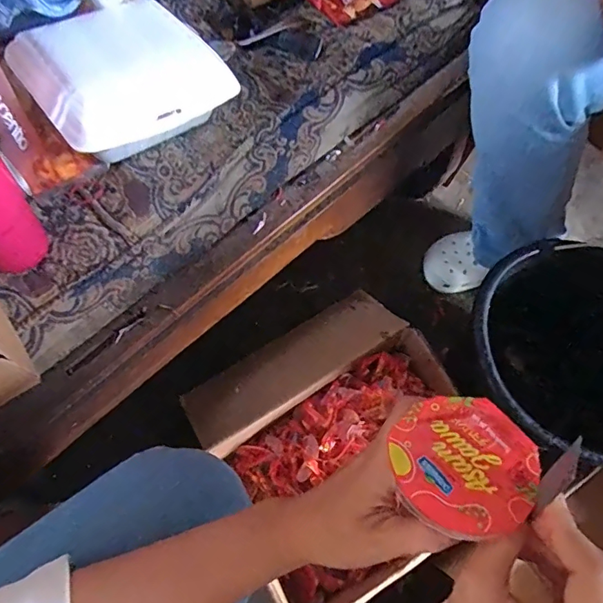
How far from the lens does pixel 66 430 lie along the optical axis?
49.5cm

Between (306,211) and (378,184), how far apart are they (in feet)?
0.50

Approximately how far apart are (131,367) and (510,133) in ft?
1.62

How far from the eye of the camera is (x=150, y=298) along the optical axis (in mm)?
513

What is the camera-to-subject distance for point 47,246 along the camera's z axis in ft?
1.58

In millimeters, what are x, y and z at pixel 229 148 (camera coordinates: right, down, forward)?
(-79, -164, 524)

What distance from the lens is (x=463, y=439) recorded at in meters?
0.25

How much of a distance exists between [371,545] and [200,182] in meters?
0.40

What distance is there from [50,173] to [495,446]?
489 millimetres

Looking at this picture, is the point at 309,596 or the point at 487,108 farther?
the point at 309,596

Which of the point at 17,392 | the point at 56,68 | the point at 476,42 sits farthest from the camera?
the point at 476,42

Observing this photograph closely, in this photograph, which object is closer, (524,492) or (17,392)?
(524,492)

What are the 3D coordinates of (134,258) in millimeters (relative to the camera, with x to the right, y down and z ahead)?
(-171, -43, 481)

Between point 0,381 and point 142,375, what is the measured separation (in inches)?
7.16

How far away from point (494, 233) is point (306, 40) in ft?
1.34

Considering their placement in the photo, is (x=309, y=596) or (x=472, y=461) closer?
(x=472, y=461)

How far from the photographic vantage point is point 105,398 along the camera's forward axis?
1.683 ft

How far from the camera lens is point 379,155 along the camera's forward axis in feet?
2.02

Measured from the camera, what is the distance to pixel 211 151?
1.723ft

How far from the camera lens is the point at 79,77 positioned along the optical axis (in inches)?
18.06

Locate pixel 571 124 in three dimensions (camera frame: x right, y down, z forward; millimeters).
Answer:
(278, -180, 509)

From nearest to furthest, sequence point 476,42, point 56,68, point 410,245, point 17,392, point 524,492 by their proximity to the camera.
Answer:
point 524,492, point 17,392, point 56,68, point 476,42, point 410,245

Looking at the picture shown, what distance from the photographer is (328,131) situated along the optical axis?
57.1cm
